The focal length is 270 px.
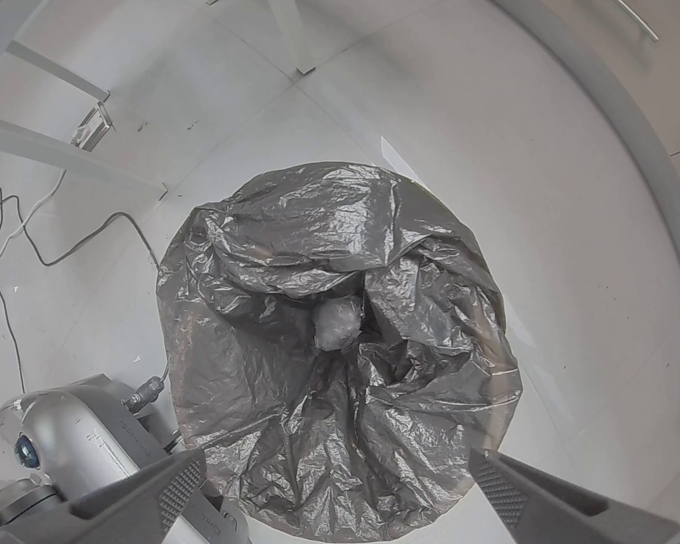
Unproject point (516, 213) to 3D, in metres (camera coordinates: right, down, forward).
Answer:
(0.270, -0.097, 0.385)

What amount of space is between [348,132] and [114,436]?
19.94 inches

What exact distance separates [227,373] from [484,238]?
1.264ft

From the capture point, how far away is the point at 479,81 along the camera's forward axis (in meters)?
0.402

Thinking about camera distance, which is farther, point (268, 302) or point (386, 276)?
point (268, 302)

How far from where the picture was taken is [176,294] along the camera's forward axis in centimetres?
15.0

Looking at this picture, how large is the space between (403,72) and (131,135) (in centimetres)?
53.2

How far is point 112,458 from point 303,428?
21.3 cm

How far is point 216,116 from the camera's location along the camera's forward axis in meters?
0.441

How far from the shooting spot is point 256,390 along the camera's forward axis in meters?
0.177

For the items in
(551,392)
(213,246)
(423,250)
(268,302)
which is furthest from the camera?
(551,392)

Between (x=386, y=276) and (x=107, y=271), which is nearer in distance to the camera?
(x=386, y=276)

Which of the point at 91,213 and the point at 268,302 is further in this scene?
the point at 91,213

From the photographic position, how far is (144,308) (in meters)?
0.429

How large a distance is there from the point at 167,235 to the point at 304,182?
40.2 centimetres

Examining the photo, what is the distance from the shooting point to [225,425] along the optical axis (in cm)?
16.3

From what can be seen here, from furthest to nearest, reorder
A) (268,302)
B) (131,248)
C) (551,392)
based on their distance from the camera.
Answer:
(131,248) > (551,392) > (268,302)

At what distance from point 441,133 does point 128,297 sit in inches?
23.97

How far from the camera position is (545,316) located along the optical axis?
0.370 metres

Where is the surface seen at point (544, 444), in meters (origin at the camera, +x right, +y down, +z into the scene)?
(0.368, 0.287, 0.355)

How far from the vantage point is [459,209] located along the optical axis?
394mm

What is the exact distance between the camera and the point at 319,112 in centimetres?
42.4

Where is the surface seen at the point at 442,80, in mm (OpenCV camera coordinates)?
(170, -325, 408)
